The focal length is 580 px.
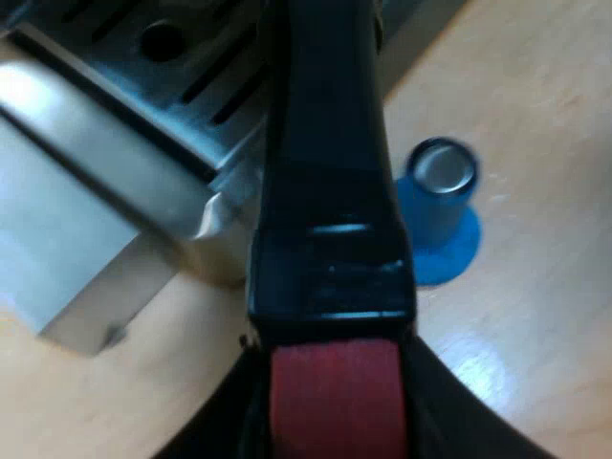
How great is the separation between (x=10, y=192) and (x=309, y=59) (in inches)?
6.31

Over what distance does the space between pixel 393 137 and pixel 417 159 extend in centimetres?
8.4

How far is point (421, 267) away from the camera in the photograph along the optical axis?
0.241 m

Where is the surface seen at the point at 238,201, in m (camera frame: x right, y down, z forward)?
(-0.028, -0.016, 0.213)

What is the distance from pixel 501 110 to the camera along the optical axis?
282 mm

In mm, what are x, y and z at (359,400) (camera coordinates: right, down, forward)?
(7, 23, 86)

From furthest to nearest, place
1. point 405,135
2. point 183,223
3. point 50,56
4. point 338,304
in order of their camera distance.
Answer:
point 405,135 → point 50,56 → point 183,223 → point 338,304

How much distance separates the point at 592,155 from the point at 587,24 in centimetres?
7.6

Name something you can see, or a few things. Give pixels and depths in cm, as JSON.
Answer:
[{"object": "dark handle", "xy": [325, 172], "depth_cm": 9.7}, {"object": "wooden table", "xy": [535, 316], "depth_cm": 24.7}, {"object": "blue tamper", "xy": [435, 210], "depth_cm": 20.1}]

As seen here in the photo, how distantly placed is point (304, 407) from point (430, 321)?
0.559 ft

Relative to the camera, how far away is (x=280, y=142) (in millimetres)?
100

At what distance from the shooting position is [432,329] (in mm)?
247

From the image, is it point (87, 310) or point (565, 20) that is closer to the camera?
point (87, 310)

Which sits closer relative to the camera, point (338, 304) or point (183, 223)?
point (338, 304)

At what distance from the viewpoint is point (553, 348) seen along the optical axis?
24.2 cm

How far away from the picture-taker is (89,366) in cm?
24.8

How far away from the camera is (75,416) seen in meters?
0.241

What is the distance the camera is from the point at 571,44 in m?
0.294
